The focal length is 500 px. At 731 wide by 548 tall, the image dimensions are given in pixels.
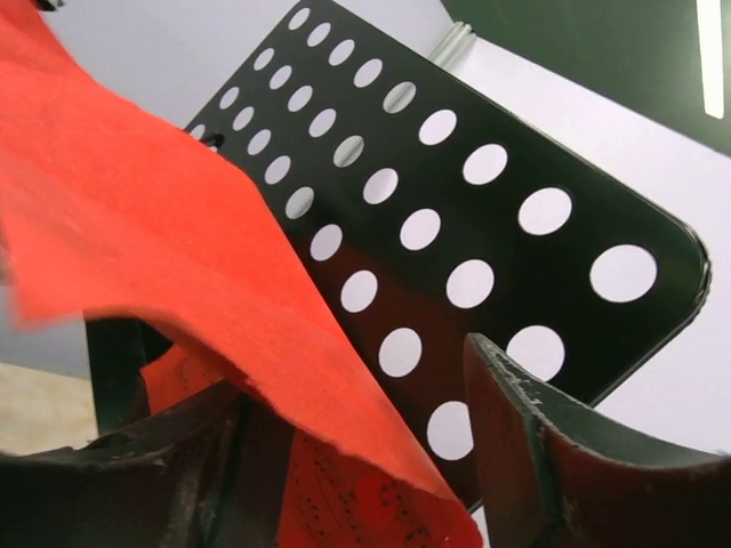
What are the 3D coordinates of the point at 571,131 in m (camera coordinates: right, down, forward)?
(0.307, -0.212, 0.716)

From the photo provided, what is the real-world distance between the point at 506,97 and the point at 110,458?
2.828 feet

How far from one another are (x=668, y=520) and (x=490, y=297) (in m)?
0.155

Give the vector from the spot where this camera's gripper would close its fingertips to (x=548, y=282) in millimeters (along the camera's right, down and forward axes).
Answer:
(65, -18, 37)

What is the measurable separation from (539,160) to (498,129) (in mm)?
31

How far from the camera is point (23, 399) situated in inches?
31.51

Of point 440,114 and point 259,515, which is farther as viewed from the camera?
point 440,114

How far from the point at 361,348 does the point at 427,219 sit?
68mm

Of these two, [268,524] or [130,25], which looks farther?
[130,25]

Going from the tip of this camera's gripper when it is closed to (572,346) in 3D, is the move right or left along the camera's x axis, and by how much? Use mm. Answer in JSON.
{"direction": "right", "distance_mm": 68}

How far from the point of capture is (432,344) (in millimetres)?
206

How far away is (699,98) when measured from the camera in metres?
0.712

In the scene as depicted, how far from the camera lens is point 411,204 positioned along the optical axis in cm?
24.4

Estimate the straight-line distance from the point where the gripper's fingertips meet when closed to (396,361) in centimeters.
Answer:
6.7

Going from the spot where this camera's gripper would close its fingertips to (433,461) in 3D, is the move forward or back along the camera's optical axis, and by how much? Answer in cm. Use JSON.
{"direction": "forward", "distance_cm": 3.7}

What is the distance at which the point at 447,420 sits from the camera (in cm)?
19.0

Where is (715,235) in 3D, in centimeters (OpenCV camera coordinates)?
(40.8, -4.5, 54.7)

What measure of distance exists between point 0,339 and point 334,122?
842 mm

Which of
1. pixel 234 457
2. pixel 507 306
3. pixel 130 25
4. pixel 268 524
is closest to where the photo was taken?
pixel 234 457

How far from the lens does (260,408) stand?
0.337 ft

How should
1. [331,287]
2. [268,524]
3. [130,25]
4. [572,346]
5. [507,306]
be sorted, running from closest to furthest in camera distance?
1. [268,524]
2. [572,346]
3. [507,306]
4. [331,287]
5. [130,25]

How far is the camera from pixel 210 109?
42.5cm

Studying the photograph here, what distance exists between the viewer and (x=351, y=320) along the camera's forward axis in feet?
0.781

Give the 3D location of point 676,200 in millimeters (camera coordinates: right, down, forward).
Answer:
(386, -92, 586)

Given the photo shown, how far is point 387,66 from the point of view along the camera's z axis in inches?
11.89

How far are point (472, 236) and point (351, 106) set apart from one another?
0.457ft
